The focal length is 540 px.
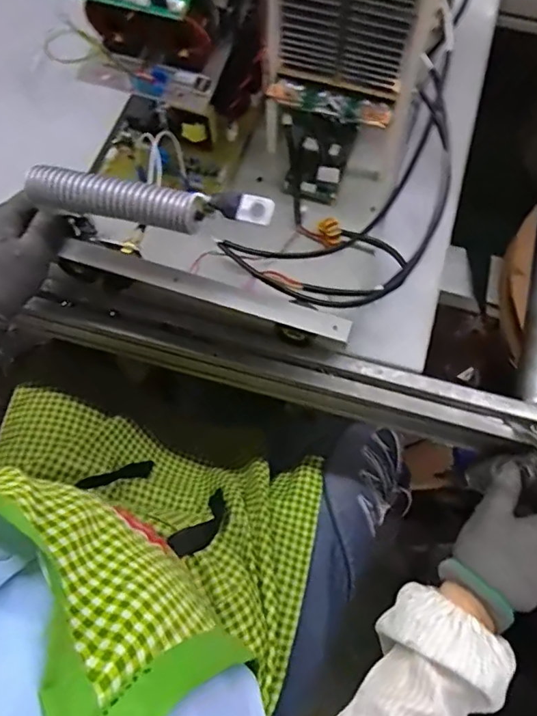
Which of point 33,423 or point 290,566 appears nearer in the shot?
point 290,566

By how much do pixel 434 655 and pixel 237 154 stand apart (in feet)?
1.65

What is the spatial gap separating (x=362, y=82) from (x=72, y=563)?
45.4 centimetres

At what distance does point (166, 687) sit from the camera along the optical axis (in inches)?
9.37

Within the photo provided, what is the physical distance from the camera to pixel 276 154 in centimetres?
60.8

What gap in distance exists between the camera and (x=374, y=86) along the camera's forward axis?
1.610ft

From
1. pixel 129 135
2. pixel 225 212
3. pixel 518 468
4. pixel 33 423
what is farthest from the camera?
pixel 33 423

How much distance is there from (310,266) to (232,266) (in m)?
0.08

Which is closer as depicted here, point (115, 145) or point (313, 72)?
point (313, 72)

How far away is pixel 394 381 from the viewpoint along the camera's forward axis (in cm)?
53.6

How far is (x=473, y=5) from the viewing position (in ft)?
2.17

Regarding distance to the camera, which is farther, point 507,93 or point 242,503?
point 507,93

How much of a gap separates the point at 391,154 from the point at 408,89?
106 millimetres

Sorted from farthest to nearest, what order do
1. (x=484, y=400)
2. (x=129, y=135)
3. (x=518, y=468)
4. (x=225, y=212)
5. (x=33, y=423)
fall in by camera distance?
(x=33, y=423), (x=129, y=135), (x=484, y=400), (x=518, y=468), (x=225, y=212)

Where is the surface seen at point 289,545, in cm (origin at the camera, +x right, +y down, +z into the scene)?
(2.3, 20.6, 59.4)

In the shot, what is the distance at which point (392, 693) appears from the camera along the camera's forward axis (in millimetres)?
385

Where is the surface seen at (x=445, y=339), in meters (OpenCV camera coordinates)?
(0.359, -0.038, 1.097)

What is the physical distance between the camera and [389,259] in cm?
55.4

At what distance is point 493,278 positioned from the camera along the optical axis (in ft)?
2.66

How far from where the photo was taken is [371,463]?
2.222 feet

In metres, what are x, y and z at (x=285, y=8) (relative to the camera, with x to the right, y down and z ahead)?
(0.015, -0.287, 0.448)

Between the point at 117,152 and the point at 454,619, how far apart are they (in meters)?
0.54

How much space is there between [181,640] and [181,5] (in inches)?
15.90
